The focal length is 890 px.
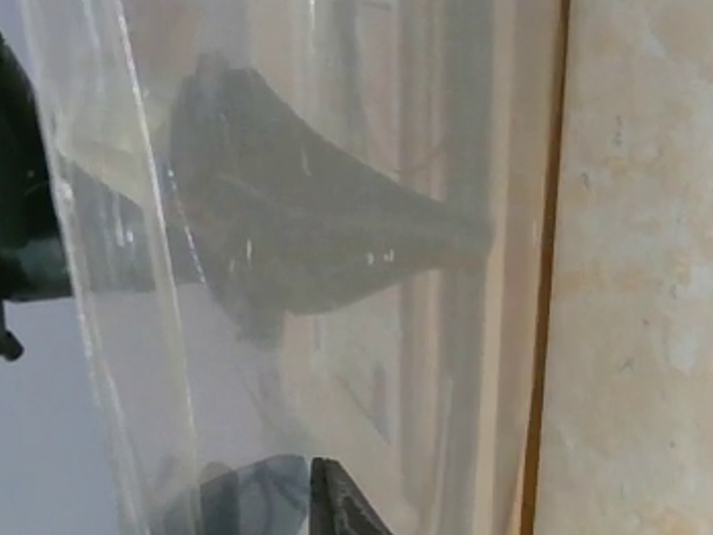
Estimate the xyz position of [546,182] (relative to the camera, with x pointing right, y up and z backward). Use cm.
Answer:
(7.7, 3.4, -37.4)

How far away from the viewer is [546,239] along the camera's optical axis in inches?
14.83

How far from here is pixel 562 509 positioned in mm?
380

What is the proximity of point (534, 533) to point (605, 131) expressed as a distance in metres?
0.193

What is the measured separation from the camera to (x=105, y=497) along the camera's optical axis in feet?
2.902

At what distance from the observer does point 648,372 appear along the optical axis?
315 millimetres

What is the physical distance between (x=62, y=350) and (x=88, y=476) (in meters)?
0.140

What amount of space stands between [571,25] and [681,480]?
0.166 meters

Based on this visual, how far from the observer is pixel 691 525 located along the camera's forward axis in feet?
0.992

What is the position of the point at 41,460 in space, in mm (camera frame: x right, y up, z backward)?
(-316, -193, -853)

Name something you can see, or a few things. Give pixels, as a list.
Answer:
- clear thin sheet (135, 366)

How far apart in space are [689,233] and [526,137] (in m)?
0.100

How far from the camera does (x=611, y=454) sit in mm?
342

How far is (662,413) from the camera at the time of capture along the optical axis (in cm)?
30.9

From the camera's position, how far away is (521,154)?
1.222 ft

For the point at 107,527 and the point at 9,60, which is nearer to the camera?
the point at 9,60
